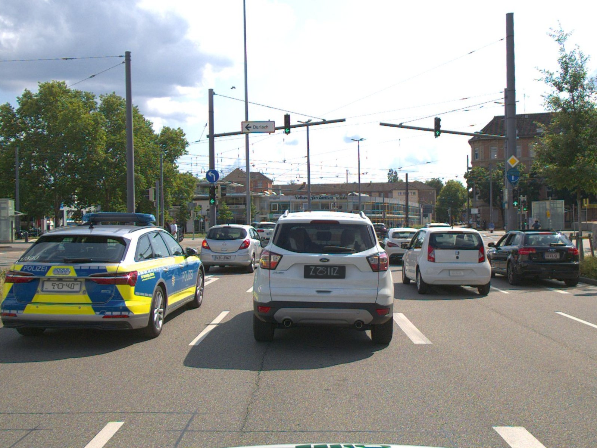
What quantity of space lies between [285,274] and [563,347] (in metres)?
3.72

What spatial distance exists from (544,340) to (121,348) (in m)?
5.57

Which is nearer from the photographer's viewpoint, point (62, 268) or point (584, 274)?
point (62, 268)

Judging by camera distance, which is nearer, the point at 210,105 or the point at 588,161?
the point at 588,161

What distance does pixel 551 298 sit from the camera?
12.6 metres

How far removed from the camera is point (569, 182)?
19.6 m

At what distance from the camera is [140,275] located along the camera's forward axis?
762 cm

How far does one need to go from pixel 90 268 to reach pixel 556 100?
56.3ft

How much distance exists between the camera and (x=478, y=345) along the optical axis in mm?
7676

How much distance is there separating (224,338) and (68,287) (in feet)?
6.85

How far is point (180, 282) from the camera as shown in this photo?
366 inches

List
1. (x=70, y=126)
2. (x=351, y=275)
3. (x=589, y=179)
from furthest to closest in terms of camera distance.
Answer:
1. (x=70, y=126)
2. (x=589, y=179)
3. (x=351, y=275)

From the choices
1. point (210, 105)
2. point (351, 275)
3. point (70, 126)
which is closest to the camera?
point (351, 275)

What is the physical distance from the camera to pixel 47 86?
259 ft

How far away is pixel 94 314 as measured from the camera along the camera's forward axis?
23.0ft

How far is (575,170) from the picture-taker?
18.6 meters

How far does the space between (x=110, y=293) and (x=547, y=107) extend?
676 inches

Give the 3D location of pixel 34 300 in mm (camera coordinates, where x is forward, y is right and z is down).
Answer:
(7223, -3137, 864)

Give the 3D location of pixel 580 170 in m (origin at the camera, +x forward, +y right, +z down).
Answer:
(18.36, 8.69, -1.57)

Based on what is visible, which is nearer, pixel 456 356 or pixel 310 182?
pixel 456 356

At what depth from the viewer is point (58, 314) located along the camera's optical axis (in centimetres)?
704

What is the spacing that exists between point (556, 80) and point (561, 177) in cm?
303

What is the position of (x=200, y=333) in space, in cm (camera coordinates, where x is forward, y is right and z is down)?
(845, -136, 146)
